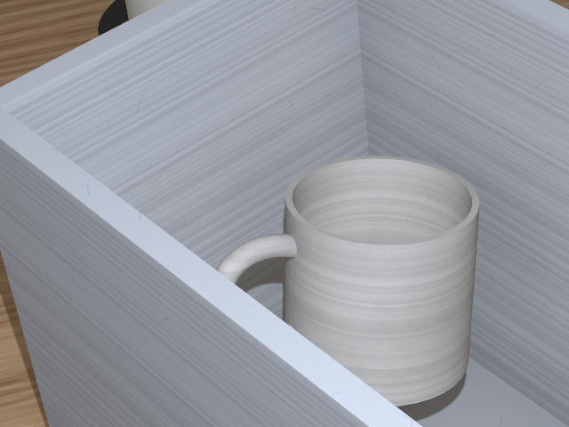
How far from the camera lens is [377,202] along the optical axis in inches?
28.43

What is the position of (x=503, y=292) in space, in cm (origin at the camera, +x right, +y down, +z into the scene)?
(10.0, 3.6, 73.7)

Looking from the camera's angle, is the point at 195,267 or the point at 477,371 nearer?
the point at 195,267

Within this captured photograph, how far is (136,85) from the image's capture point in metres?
0.652

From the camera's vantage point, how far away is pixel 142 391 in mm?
607

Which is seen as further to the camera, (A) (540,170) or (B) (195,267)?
(A) (540,170)

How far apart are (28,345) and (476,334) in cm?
21.7

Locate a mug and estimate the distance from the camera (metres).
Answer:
[379,286], 0.652 metres

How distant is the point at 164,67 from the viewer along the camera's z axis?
0.657 metres

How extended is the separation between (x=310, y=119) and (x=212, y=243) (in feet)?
0.235

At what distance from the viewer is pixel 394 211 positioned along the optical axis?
28.48 inches

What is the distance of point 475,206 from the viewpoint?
672 mm

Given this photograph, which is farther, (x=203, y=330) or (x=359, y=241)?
(x=359, y=241)

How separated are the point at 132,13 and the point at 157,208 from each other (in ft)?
1.000

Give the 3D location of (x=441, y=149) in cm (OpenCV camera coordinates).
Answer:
(7.0, -2.9, 72.0)

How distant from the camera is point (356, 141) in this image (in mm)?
760

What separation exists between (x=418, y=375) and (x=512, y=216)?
83 millimetres

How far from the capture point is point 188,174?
0.695 m
